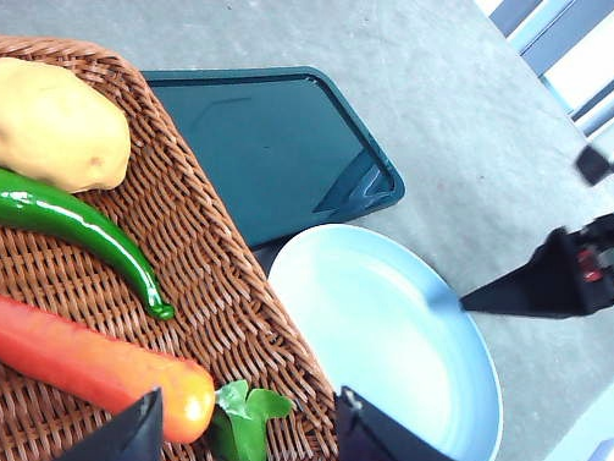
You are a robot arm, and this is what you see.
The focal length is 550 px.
- planar gripper move to the green pepper located at (11, 203): left by 12.0 centimeters, up by 1.7 centimeters
- side offset from the jaws to the carrot located at (65, 360): left by 8.2 centimeters
- end effector lateral offset to the wicker basket located at (254, 342): right by 0.2 centimeters
- forward gap from the gripper tips along the gripper's axis to the wicker basket located at (254, 342): 15.4 centimeters
